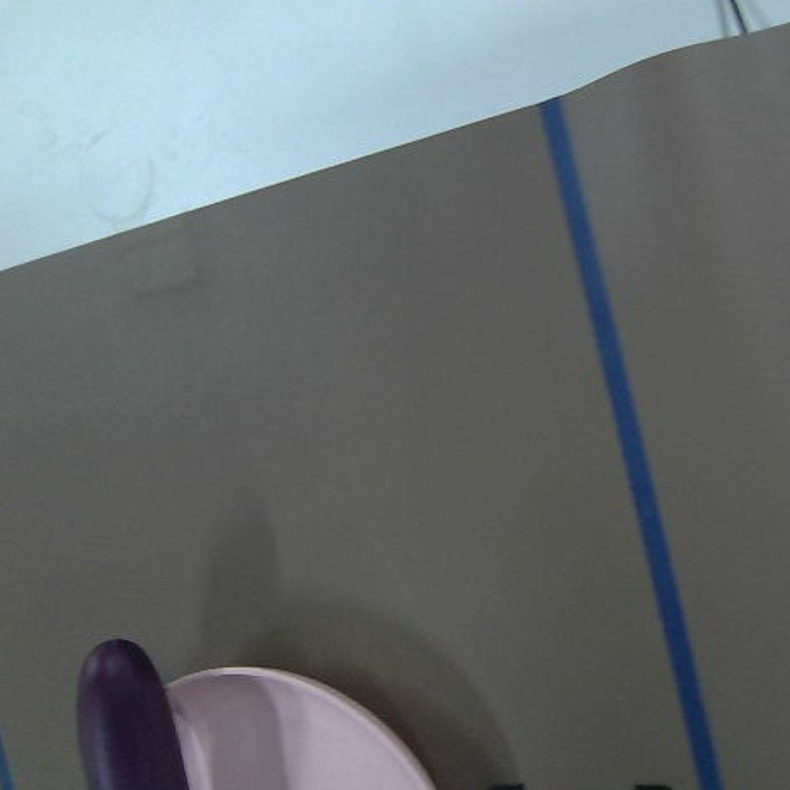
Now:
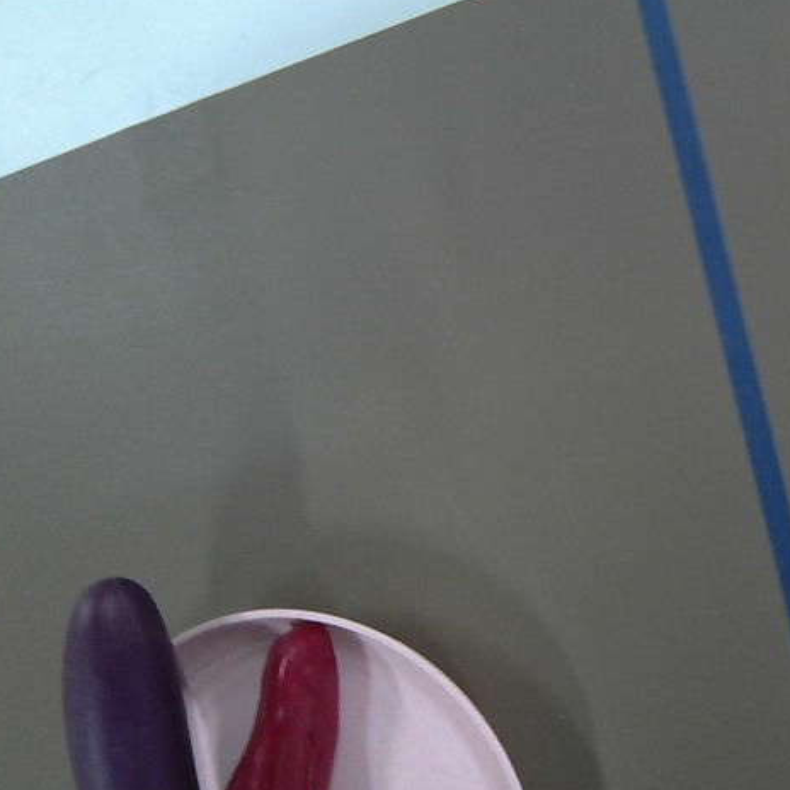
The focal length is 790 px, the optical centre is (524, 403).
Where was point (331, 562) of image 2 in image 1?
[301, 621]
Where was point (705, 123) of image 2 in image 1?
[622, 268]
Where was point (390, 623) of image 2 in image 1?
[351, 676]
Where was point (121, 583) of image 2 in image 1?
[121, 644]
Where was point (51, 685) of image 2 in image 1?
[77, 699]
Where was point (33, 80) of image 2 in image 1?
[45, 141]
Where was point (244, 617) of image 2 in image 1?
[226, 671]
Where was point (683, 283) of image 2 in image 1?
[599, 410]
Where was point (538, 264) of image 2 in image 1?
[475, 383]
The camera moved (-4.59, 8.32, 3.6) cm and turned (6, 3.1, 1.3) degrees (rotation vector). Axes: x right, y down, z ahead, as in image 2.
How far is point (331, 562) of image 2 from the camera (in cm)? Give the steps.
In image 1: (301, 621)
Lens distortion: small
Corrected for the turn = (301, 621) rotated by (-6, -3.1, -1.3) degrees = (251, 724)
Shift in y = 724 - 562 = 162 px
Pixels from centre = 724 - 403 = 321 px
Depth = (focal length × move down - pixels from centre × move ahead) / shift = (790 × 8.32 - 321 × 3.6) / 162 = (6572.8 - 1155.6) / 162 = 5417.2 / 162 = 33.4 cm
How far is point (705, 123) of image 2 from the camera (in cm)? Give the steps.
In image 1: (622, 268)
Lens distortion: small
Corrected for the turn = (622, 268) rotated by (-6, -3.1, -1.3) degrees = (576, 351)
Shift in y = 351 - 123 = 228 px
Pixels from centre = 351 - 403 = -52 px
Depth = (focal length × move down - pixels from centre × move ahead) / shift = (790 × 8.32 - (-52) × 3.6) / 228 = (6572.8 - (-187.2)) / 228 = 6760 / 228 = 29.6 cm
